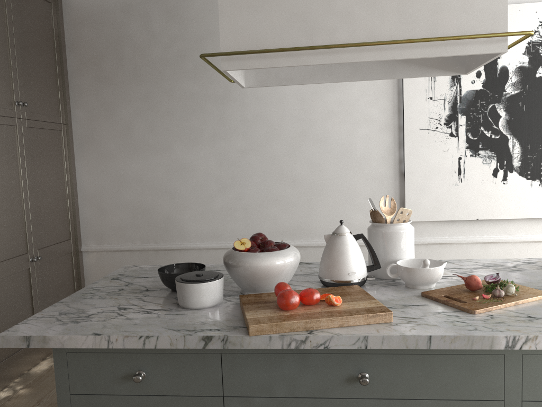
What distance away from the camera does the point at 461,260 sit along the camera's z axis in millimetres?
1987

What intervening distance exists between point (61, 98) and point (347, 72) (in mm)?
2182

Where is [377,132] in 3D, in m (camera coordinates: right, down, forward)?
(0.69, -0.46, 3.06)

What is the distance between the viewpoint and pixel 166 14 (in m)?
3.13

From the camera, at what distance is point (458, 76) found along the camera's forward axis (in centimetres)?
293

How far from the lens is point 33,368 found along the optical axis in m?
2.82

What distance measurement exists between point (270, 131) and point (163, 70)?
2.74 feet

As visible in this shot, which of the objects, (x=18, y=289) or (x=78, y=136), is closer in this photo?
(x=18, y=289)

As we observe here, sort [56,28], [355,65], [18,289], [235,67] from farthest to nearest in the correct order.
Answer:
[56,28] → [18,289] → [355,65] → [235,67]

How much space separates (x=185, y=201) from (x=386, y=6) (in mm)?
2101

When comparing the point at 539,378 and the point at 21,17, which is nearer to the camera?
the point at 539,378

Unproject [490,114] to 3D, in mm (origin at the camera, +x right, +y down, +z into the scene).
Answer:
(1370, -557, 2931)

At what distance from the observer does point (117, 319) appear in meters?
1.42

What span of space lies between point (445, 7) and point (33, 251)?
257cm

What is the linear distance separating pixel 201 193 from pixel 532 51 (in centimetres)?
227

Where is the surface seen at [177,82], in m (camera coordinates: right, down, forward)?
(-0.63, -0.82, 3.17)

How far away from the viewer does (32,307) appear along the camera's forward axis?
9.25ft

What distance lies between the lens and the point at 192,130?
10.5ft

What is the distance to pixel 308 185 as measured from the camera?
3139 mm

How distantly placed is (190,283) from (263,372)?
13.8 inches

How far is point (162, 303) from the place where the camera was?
157 cm

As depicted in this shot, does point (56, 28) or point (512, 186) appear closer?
point (512, 186)

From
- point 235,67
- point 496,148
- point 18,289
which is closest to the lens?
point 235,67
